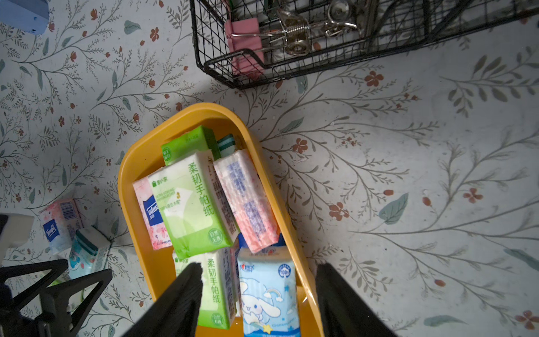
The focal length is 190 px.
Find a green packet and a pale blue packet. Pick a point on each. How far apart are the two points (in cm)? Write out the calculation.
Green packet: at (197, 139), depth ≈ 18.7 cm
Pale blue packet: at (266, 268), depth ≈ 16.6 cm
Difference across the image ≈ 12.7 cm
Depth difference = 18.7 − 16.6 = 2.1 cm
Total distance = √(difference across the image² + depth difference²) = √(12.7² + 2.1²) = 12.9 cm
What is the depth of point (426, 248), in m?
0.18
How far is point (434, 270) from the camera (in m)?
0.18
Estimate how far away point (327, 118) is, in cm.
20.3
